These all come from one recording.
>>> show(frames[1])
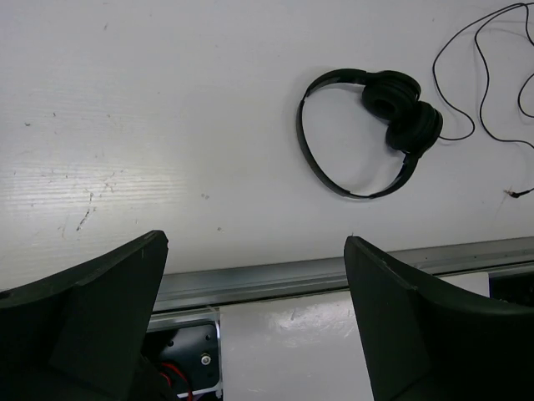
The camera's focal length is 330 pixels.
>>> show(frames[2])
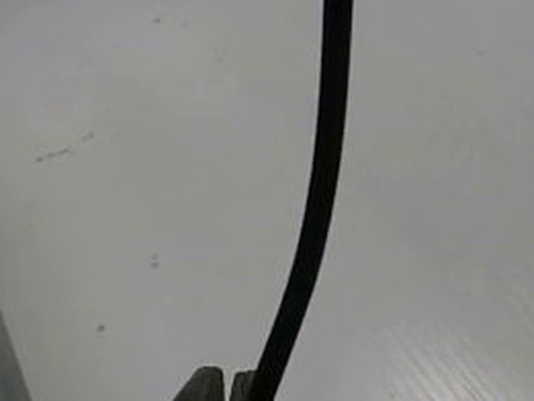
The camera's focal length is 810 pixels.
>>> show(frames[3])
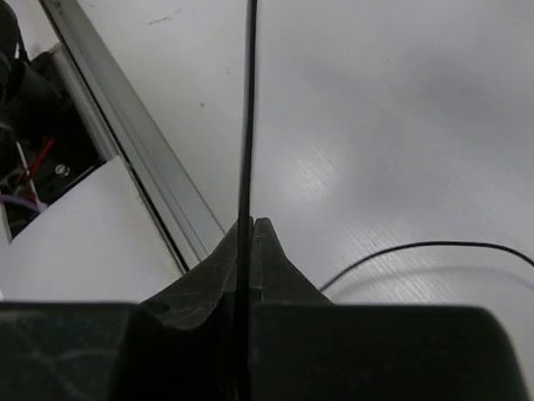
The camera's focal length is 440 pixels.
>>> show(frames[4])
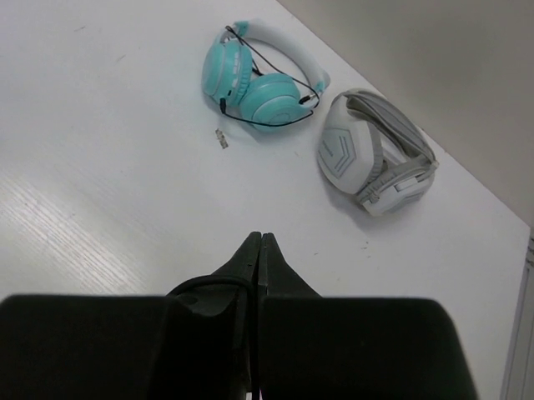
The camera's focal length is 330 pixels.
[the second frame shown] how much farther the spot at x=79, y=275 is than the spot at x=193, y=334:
55mm.
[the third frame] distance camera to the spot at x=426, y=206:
294mm.
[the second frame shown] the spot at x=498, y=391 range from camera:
272mm.
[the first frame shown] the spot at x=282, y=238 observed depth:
396mm.
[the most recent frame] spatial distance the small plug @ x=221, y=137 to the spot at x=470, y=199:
473mm.
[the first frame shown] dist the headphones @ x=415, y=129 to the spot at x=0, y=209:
454mm.
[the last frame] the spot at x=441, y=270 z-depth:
518mm.
